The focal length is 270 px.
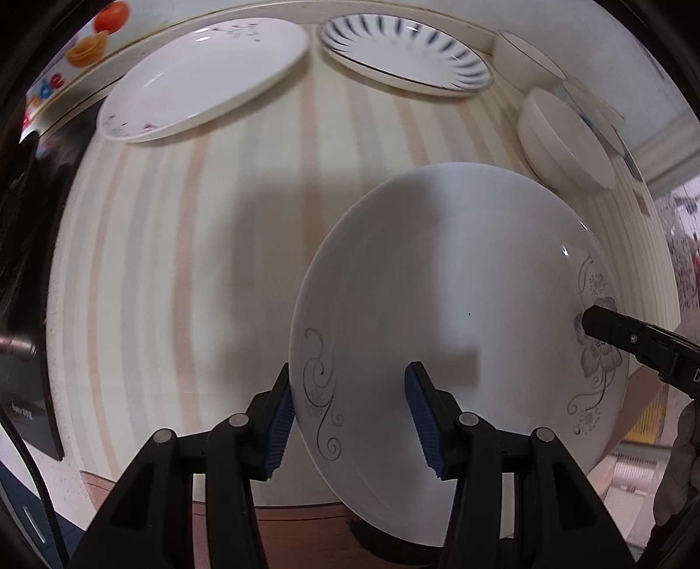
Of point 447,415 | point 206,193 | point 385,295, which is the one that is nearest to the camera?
point 447,415

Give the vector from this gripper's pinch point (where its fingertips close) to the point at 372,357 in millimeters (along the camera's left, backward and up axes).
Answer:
(-10, 12, 7)

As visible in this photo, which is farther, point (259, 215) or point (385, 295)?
point (259, 215)

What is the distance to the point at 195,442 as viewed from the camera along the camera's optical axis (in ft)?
0.21

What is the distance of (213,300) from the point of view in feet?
0.47

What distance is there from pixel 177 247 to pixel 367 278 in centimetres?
12.5

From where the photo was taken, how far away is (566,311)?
0.441ft

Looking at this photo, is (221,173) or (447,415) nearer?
(447,415)

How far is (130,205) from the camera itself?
0.14m

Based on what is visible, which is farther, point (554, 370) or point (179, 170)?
point (179, 170)

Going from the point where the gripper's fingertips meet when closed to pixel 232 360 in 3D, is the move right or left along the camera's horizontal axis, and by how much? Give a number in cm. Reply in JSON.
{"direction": "left", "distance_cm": 6.8}

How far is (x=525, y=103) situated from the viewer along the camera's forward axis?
166 millimetres

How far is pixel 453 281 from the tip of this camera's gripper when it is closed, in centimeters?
6.8

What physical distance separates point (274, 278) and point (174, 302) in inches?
2.64

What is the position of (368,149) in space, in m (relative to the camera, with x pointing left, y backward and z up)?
(-0.012, -0.176, 0.107)

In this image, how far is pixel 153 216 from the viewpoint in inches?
5.74

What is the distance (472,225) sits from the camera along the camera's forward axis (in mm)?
132

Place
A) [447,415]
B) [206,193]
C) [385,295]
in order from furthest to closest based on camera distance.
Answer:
1. [206,193]
2. [385,295]
3. [447,415]

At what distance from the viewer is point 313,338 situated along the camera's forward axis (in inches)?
4.14

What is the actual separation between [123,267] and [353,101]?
0.736 feet

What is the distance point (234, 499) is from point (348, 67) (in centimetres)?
30.7

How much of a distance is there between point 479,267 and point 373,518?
0.447 ft

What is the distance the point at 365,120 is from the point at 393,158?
45 millimetres

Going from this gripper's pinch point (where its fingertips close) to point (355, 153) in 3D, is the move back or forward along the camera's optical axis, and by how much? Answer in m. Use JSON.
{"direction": "forward", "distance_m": 0.043}

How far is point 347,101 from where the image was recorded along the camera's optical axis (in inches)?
7.27

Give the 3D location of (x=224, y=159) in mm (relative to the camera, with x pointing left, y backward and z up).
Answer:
(93, -160, 98)

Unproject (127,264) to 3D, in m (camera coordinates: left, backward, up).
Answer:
(0.157, -0.137, 0.022)
